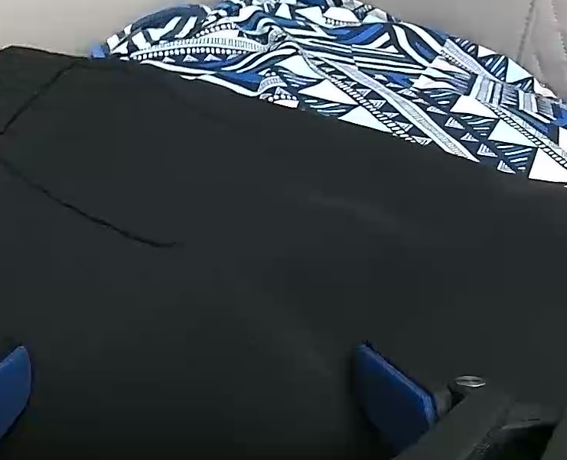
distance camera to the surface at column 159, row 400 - 13 centimetres
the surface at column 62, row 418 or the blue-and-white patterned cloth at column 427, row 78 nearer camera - the surface at column 62, row 418
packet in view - no
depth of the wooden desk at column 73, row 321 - not visible
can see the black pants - yes
